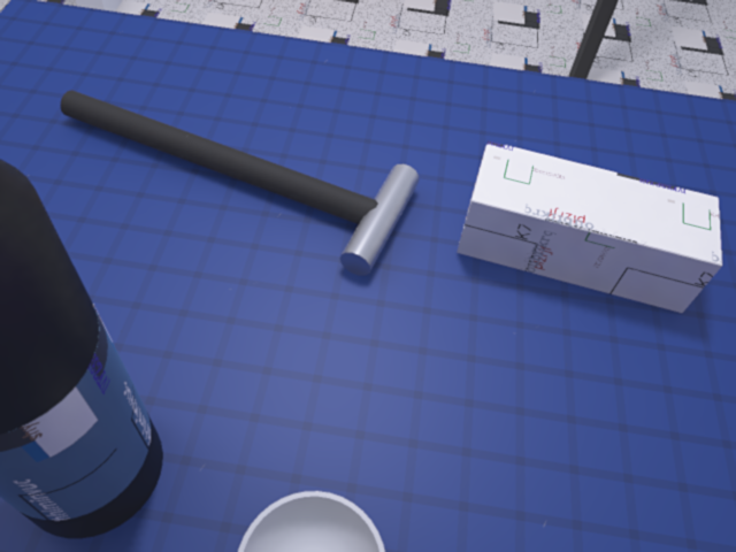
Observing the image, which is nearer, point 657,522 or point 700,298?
point 657,522

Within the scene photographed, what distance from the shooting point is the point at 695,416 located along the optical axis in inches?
18.17

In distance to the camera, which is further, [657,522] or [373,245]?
[373,245]

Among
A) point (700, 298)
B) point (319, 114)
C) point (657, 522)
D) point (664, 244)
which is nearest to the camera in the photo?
point (657, 522)

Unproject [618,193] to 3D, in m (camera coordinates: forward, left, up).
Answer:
(0.500, -0.196, 0.064)

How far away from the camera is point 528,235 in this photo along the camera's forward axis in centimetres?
49.7

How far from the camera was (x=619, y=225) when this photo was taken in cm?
48.0

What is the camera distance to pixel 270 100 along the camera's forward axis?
63.8 cm

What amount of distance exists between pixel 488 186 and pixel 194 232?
0.795 ft

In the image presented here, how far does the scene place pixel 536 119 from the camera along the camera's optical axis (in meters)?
0.649

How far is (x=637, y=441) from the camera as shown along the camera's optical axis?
0.447m

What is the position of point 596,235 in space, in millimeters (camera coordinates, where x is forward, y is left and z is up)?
(476, -170, 30)

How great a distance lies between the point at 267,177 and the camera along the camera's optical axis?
1.787ft

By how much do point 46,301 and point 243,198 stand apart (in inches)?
12.89

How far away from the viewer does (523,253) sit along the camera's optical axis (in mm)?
514

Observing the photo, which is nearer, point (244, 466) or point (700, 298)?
point (244, 466)

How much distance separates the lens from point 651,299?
1.683 ft

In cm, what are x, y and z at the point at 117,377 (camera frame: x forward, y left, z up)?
(32.0, 12.6, -5.1)

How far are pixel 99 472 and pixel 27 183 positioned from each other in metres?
0.166

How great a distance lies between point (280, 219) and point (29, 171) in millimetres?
226

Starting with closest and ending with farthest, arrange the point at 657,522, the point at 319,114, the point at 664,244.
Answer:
1. the point at 657,522
2. the point at 664,244
3. the point at 319,114

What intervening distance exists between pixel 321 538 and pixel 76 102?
440 millimetres

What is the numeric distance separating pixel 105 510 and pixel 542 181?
38.1 cm
